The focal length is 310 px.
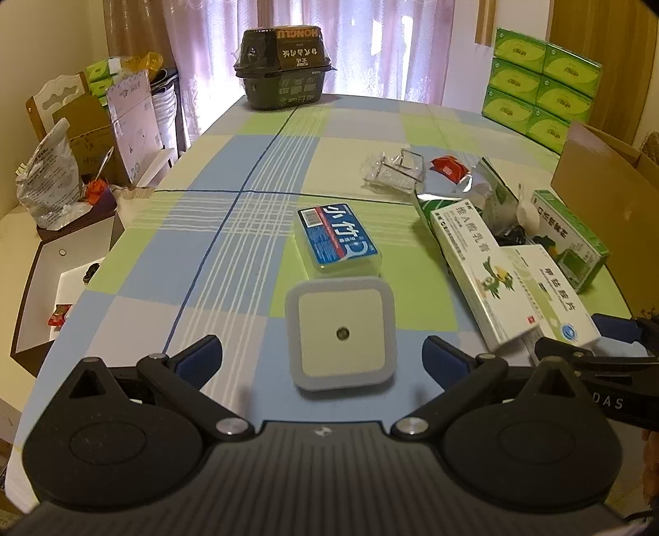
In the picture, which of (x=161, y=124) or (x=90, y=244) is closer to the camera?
(x=90, y=244)

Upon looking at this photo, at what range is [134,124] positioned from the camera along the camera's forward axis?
3.026 ft

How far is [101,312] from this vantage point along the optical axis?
216 mm

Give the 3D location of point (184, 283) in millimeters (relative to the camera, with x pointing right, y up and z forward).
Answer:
(-119, -17, 245)

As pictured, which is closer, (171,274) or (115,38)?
(171,274)

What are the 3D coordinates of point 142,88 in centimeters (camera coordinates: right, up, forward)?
(-73.4, 71.2, 93.9)

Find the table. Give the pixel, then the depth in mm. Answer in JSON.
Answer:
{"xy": [231, 231], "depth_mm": 296}

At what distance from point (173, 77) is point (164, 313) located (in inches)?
55.99

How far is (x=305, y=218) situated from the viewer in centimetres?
26.4

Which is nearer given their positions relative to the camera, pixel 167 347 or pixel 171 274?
pixel 167 347

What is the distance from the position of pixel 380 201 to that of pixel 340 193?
0.156 feet

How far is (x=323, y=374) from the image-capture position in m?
0.166

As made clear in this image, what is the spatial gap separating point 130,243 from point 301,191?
202 millimetres

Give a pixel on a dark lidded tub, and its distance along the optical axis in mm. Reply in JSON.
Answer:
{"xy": [284, 70], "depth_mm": 488}

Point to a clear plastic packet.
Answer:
(393, 169)

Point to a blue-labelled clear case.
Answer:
(338,239)

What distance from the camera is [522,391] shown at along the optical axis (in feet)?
0.219

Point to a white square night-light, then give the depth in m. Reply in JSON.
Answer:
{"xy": [342, 334], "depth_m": 0.172}

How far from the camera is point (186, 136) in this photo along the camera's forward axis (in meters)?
1.497

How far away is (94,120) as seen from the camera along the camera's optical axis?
733 mm

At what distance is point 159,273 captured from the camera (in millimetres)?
252

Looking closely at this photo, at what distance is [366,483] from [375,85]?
1.620 meters
